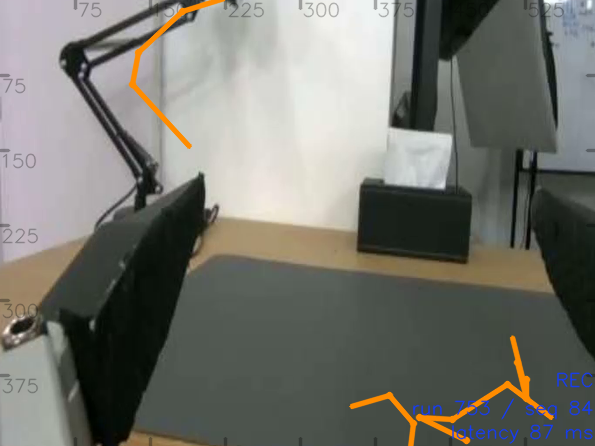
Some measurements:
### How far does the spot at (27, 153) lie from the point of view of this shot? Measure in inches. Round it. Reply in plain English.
41 inches from the camera.

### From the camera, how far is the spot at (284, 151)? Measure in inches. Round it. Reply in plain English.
About 37 inches from the camera.

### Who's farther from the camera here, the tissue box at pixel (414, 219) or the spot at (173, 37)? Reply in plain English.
I'd go with the spot at (173, 37).

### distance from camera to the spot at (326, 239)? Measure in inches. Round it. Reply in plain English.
The camera is 33 inches from the spot at (326, 239).

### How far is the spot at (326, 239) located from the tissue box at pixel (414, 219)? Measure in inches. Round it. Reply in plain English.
That's roughly 7 inches.

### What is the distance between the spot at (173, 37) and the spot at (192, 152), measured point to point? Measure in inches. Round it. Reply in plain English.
About 8 inches.

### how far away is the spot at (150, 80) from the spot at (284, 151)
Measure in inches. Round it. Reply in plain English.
Looks like 13 inches.

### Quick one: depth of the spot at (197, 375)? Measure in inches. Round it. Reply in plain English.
The spot at (197, 375) sits about 15 inches away.

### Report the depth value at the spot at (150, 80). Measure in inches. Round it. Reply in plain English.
Roughly 38 inches from the viewpoint.

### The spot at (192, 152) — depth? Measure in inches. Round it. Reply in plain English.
Roughly 39 inches.

